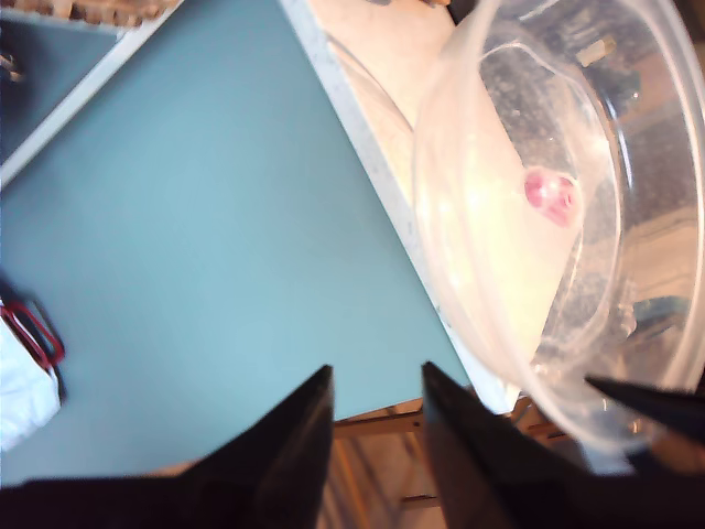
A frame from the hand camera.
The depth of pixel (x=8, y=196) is 627 mm.
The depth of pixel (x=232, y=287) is 499 mm.
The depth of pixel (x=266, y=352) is 506 mm.
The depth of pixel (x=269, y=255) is 464 mm.
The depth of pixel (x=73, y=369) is 679 mm.
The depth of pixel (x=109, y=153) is 518 mm.
